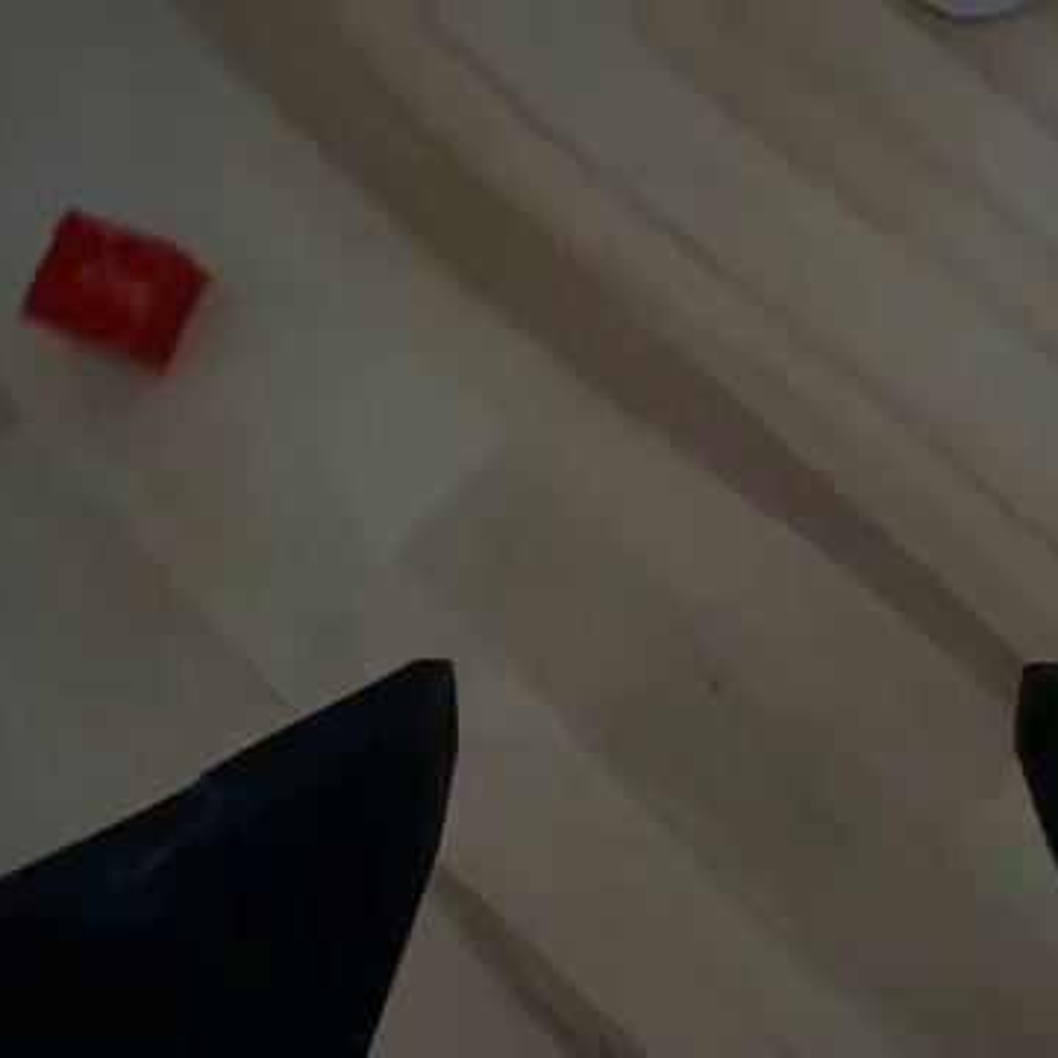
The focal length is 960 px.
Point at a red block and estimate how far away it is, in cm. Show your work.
Position in the image: (116, 289)
Opposite edges: (92, 344), (140, 233)
Size in pixels = sqrt((140 - 92)^2 + (344 - 233)^2) = 121 px
Physical size: about 3.2 cm
Depth = focal length * physical size / size in pixels = 960 * 3.2 / 121 = 25.4 cm
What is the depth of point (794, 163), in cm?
26.6
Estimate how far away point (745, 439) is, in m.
0.254
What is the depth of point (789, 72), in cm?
27.0
